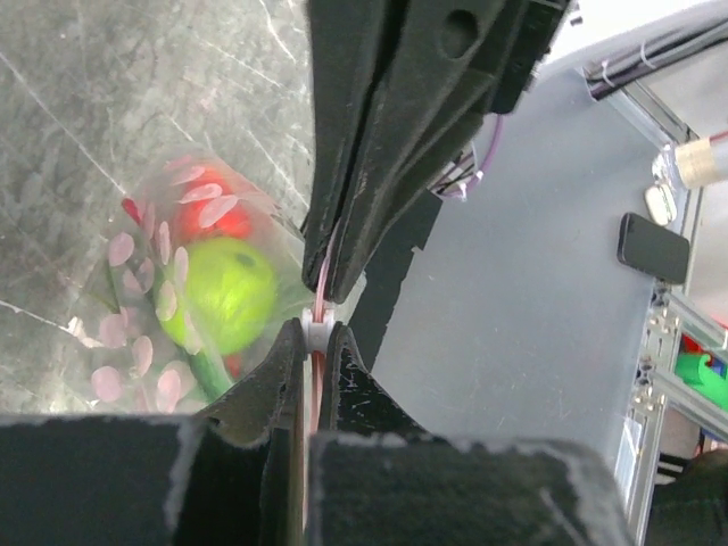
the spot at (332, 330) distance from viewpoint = 5.2 in
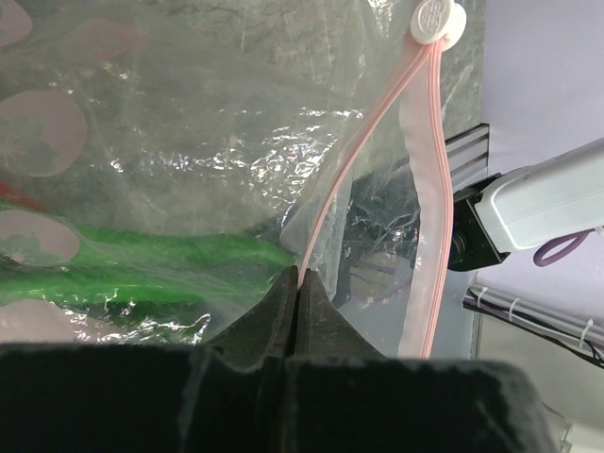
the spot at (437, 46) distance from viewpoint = 5.1 in
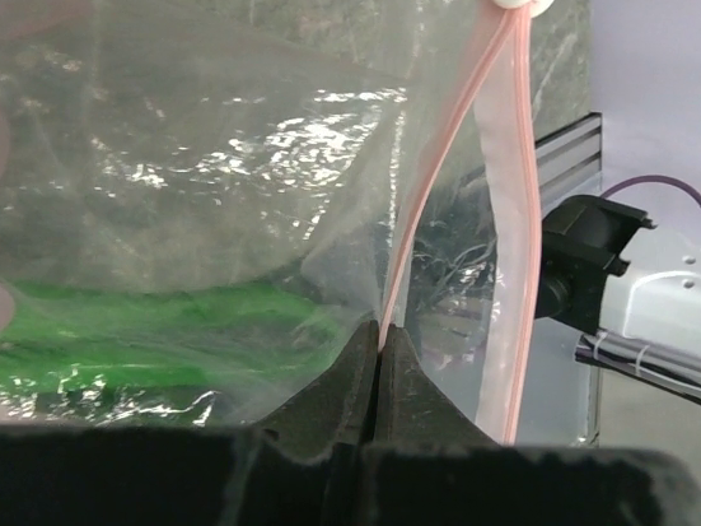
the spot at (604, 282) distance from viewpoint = 12.6 in
